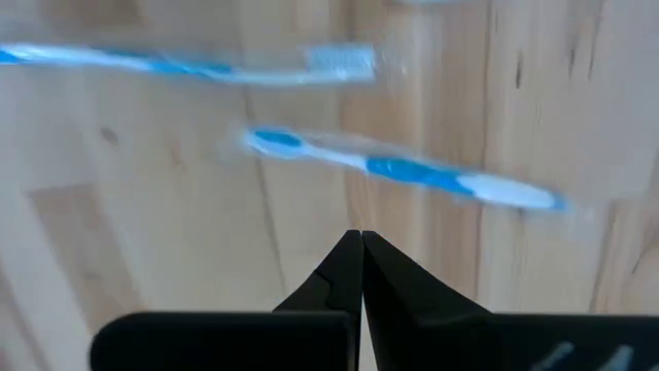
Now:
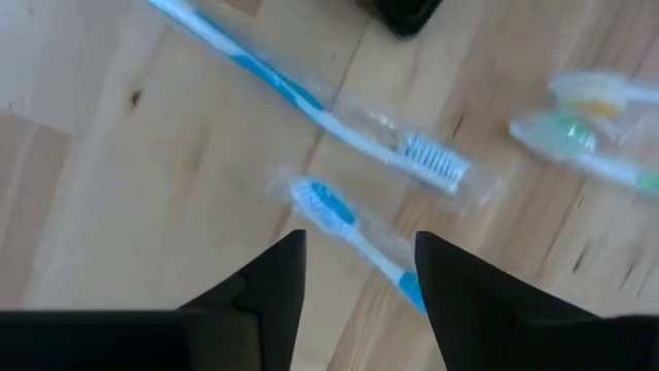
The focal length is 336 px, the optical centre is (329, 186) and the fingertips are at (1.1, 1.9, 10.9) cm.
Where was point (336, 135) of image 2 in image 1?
[255, 84]
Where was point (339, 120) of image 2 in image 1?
[250, 70]
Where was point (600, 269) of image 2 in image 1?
[543, 71]
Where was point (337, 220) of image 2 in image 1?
[291, 148]
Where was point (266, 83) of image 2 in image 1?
[181, 75]
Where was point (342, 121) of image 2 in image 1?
[253, 70]
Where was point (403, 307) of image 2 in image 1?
[383, 185]
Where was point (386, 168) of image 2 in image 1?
[308, 87]
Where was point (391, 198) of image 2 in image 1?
[329, 109]
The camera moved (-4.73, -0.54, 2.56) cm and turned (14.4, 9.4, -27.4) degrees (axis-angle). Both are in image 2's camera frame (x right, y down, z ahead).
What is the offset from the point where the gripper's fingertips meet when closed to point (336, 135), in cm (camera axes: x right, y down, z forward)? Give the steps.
Match in image 1: (255, 84)
Lens distortion: small
With the camera's turn undone = (255, 84) rotated by (-14.4, -9.4, 27.4) degrees = (238, 132)
Parallax in x = 238 − 336 = -98 px
Pixels from centre = 238 − 329 = -91 px
Depth = (focal length × move right − pixels from centre × move ahead) / parallax = (336 × (-4.73) − (-91) × 2.56) / (-98) = (-1589.28 − (-232.96)) / (-98) = -1356.32 / (-98) = 13.8 cm
Right of the camera = (x − centre x) × depth / focal length = (336 − 329) × 13.8 / 336 = 0.3 cm
Down from the camera = (y − centre y) × depth / focal length = (135 − 186) × 13.8 / 336 = -2.1 cm
Offset = (right, down, depth) − fingertips = (0.3, -2.1, 13.8) − (1.1, 1.9, 10.9) = (-0.8, -4.0, 2.9) cm
Between the fingers? no
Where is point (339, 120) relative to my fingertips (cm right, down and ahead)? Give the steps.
Match in image 1: (250, 70)
Lens distortion: small
With the camera's turn undone = (250, 70) rotated by (-14.4, -9.4, 27.4) degrees = (241, 118)
Parallax in x = 241 − 339 = -98 px
Pixels from centre = 241 − 329 = -88 px
Depth = (focal length × move right − pixels from centre × move ahead) / parallax = (336 × (-4.73) − (-88) × 2.56) / (-98) = (-1589.28 − (-225.28)) / (-98) = -1364 / (-98) = 13.9 cm
Right of the camera = (x − centre x) × depth / focal length = (339 − 329) × 13.9 / 336 = 0.4 cm
Down from the camera = (y − centre y) × depth / focal length = (120 − 186) × 13.9 / 336 = -2.7 cm
Offset = (right, down, depth) − fingertips = (0.4, -2.7, 13.9) − (1.1, 1.9, 10.9) = (-0.7, -4.6, 3.0) cm
Between the fingers? no
